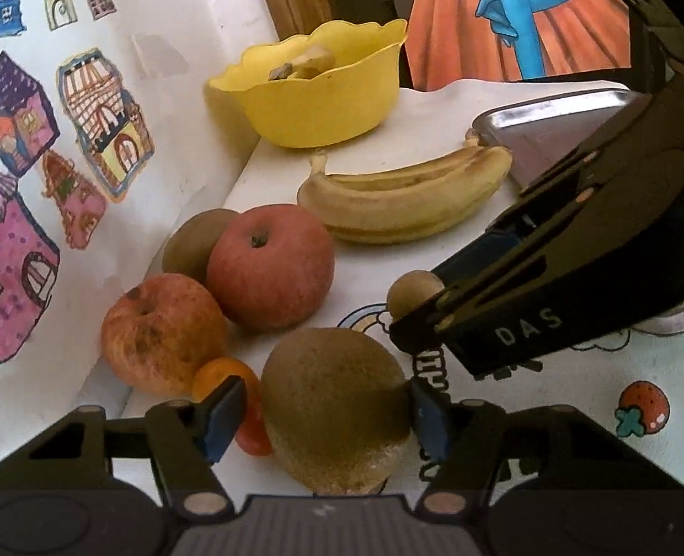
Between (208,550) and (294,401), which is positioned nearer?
(208,550)

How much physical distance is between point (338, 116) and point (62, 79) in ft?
0.832

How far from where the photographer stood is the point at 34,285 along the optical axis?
15.8cm

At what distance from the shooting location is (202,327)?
0.185 metres

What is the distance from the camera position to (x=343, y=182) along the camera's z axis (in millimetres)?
285

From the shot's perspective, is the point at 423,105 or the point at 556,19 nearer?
the point at 423,105

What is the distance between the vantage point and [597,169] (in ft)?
0.366

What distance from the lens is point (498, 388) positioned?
16.5 cm

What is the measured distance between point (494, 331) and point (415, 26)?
29.77 inches

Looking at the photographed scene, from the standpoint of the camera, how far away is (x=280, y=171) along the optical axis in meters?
0.404

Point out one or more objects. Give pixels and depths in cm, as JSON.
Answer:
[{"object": "large brown kiwi", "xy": [337, 409], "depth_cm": 12.1}]

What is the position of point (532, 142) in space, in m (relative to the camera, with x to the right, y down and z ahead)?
(0.172, -0.122, 0.324)

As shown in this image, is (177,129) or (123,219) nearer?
(123,219)

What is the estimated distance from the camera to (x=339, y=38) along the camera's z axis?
1.500 feet

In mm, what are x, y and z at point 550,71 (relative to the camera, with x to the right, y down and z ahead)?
(464, -454, 733)

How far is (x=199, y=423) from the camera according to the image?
3.82 inches

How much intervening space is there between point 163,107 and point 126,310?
0.209 meters

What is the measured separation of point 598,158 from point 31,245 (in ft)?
0.823
